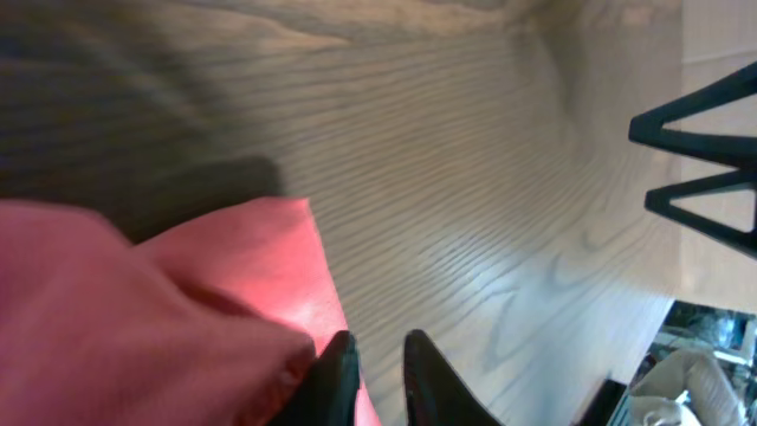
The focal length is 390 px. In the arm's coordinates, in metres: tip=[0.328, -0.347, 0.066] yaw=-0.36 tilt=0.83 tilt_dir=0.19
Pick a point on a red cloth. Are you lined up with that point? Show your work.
Red cloth: pixel (179, 297)
Where the gripper would land if lowered vertically: (265, 298)
Offset right in the image ≈ -0.028 m
Offset up in the image ≈ 0.004 m
Image right, in the arm's axes = (cos(yaw), sin(yaw)) = (cos(-0.36), sin(-0.36)) = (0.936, -0.352)
Image up, in the arm's axes = (-sin(yaw), cos(yaw)) = (0.352, 0.936)
Move = offset right × image right + offset up × image up = -0.028 × (0.936, -0.352) + 0.004 × (0.352, 0.936) = (-0.025, 0.014) m
Target = tip + move = (0.328, -0.347) + (-0.025, 0.014) = (0.303, -0.333) m
Length of the move = √((-0.025)² + 0.014²) = 0.029 m
Lined up (within 0.02 m)? 0.029 ≥ 0.02, so no
